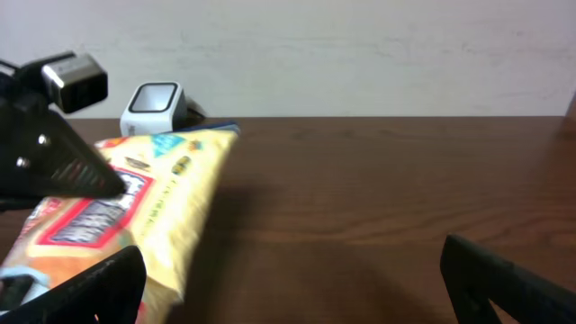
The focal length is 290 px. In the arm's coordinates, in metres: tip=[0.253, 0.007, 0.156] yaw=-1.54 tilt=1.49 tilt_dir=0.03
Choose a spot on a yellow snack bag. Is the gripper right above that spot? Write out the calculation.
Yellow snack bag: pixel (78, 229)
Going straight down, the gripper lands: below the picture
Offset right in the picture ~ -0.128 m
Offset up in the picture ~ 0.067 m
Picture right, in the arm's axes = (cos(yaw), sin(yaw)) = (cos(-1.54), sin(-1.54)) = (0.031, -1.000)
Picture up, in the arm's axes = (-sin(yaw), cos(yaw)) = (1.000, 0.031)
Move = offset right * picture right + offset up * picture up = -0.128 * (0.031, -1.000) + 0.067 * (1.000, 0.031) = (0.063, 0.130) m
Target = tip + move = (0.253, 0.007) + (0.063, 0.130) = (0.316, 0.137) m
Length of the move = sqrt(0.063**2 + 0.130**2) = 0.144 m
Lined up (within 0.02 m)? 0.144 >= 0.02, so no
